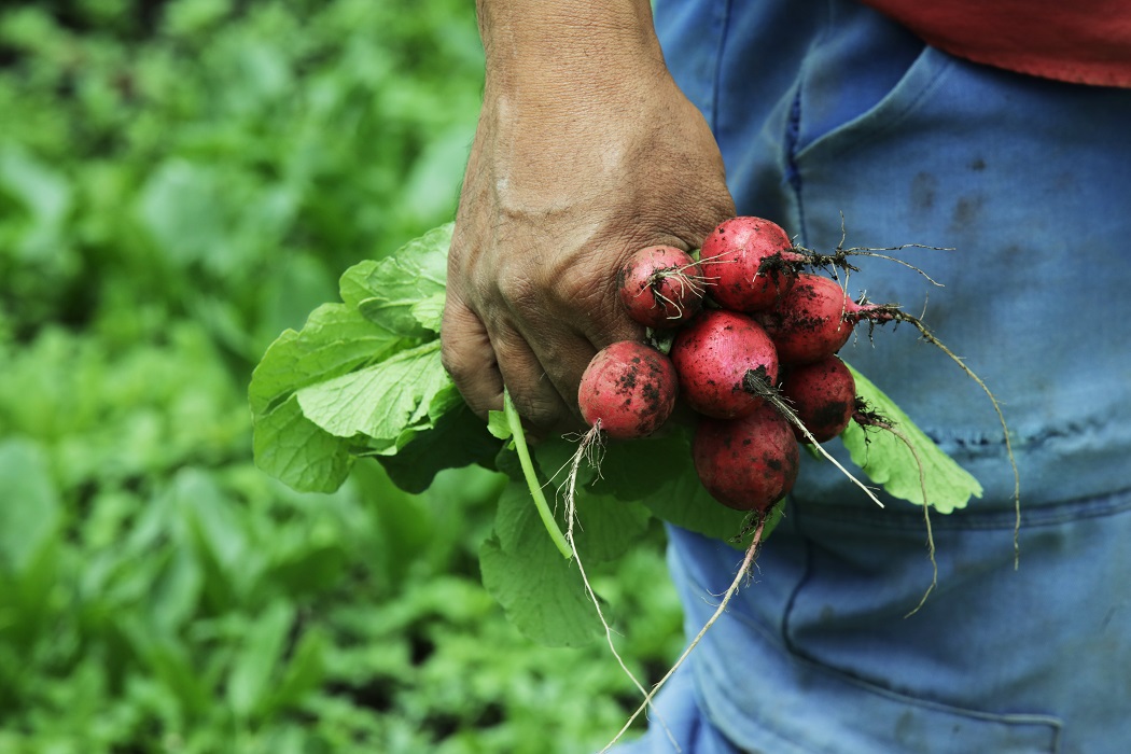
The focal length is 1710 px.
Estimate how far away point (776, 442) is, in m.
0.574
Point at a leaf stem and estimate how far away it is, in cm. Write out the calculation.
Pixel: (532, 474)
Edges: (502, 392), (566, 557)
Span in the image = √((566 − 502)² + (557 − 392)²) = 177 px
Actual span ≈ 6.0 cm
Distance = focal length × actual span ÷ span in the image = 1710 × 6.0 ÷ 177 = 58.0 cm
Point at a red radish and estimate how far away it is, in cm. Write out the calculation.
Pixel: (818, 319)
Edges: (766, 330), (912, 318)
Span in the image = √((912 − 766)² + (330 − 318)²) = 146 px
Actual span ≈ 5.0 cm
Distance = focal length × actual span ÷ span in the image = 1710 × 5.0 ÷ 146 = 58.6 cm
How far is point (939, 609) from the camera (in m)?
0.664
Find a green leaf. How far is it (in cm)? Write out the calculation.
Pixel: (535, 576)
Edges: (499, 499), (572, 645)
Span in the image = √((572 − 499)² + (645 − 499)²) = 163 px
Actual span ≈ 6.2 cm
Distance = focal length × actual span ÷ span in the image = 1710 × 6.2 ÷ 163 = 65.0 cm
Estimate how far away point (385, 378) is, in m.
0.653
